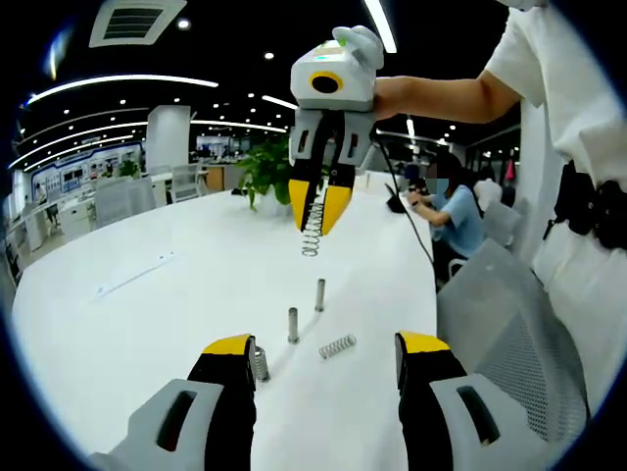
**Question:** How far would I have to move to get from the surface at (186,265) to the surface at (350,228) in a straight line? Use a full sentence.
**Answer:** The surface at (186,265) and the surface at (350,228) are 52.8 centimetres apart.

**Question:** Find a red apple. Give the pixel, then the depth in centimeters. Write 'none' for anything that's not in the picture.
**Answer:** none

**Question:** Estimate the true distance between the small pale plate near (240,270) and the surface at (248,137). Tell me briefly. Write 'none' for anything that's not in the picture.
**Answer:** none

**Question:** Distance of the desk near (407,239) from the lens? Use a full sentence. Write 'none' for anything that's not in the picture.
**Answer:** Looking through the camera, the desk near (407,239) is about 66.4 centimetres away.

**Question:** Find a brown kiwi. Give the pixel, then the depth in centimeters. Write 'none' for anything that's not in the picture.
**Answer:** none

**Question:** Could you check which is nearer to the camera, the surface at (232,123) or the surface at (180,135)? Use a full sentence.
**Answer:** The surface at (232,123) and the surface at (180,135) differ in depth, and the closer of them is the surface at (180,135).

